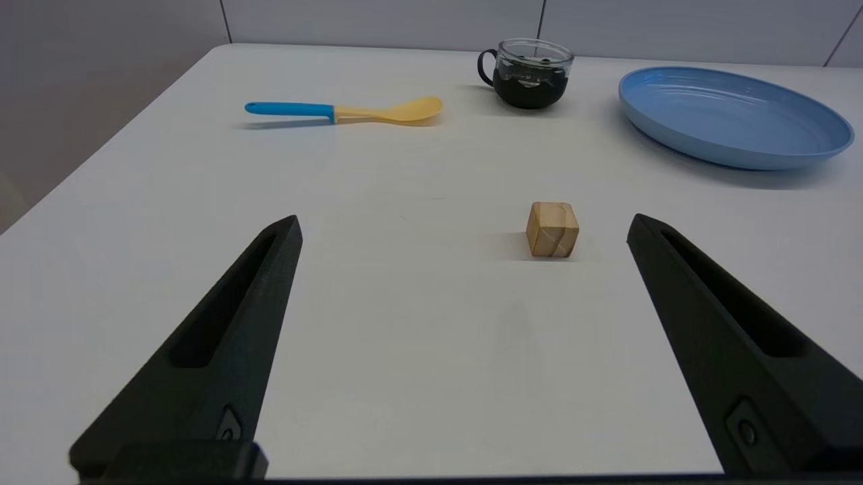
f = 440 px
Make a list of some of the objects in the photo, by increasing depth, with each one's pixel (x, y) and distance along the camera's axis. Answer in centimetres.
1. wooden cube: [553, 228], 26.3 cm
2. black glass mug: [528, 73], 41.2 cm
3. yellow and blue spoon: [420, 109], 41.3 cm
4. blue plate: [723, 118], 44.0 cm

